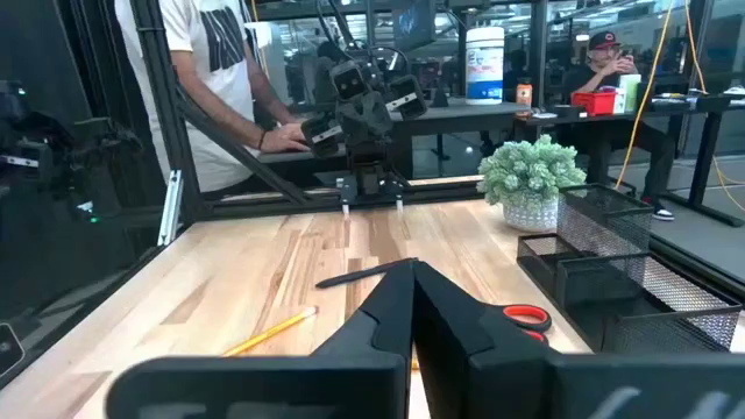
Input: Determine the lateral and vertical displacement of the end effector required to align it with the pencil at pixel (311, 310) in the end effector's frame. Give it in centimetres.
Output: left by 8.8 centimetres, down by 19.9 centimetres
